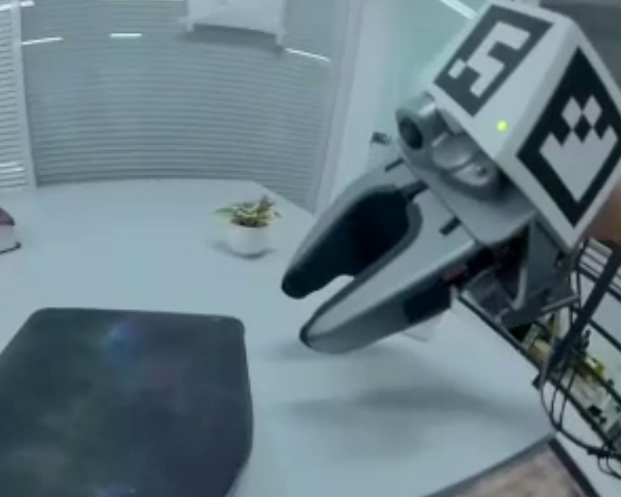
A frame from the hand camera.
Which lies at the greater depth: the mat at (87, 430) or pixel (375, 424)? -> pixel (375, 424)
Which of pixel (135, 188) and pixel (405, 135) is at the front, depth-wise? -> pixel (405, 135)
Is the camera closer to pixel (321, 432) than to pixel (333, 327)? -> nope
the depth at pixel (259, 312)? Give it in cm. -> 31.7
